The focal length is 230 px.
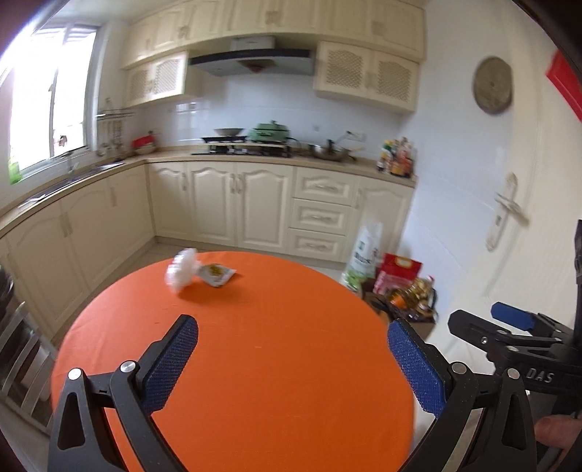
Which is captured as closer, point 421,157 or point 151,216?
point 421,157

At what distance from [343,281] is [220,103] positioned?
6.174ft

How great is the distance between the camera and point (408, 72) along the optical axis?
125.2 cm

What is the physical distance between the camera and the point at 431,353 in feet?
0.23

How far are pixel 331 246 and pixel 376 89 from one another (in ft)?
4.08

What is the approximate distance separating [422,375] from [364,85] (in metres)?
1.80

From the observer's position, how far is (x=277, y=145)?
1.54m

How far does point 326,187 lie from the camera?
151.4 cm

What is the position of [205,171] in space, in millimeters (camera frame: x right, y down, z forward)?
(-626, -483, 1587)

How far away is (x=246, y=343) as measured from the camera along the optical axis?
286mm

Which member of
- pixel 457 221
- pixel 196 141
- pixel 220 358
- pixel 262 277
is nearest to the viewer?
pixel 220 358

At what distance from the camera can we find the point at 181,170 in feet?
5.27

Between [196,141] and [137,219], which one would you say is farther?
[196,141]

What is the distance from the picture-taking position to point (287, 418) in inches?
7.56

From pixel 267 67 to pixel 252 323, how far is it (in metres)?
1.92

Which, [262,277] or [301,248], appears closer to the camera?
[262,277]

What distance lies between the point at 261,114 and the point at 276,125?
46.6 centimetres

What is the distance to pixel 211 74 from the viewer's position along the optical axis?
1.66 metres

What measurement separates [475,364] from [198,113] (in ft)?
8.44

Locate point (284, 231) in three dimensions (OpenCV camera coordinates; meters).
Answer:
(-0.044, -0.034, 1.692)

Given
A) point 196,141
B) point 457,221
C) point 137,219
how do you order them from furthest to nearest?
point 196,141, point 137,219, point 457,221

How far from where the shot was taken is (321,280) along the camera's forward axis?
435 millimetres

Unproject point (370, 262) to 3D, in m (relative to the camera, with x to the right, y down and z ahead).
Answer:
(0.495, 0.163, 1.378)
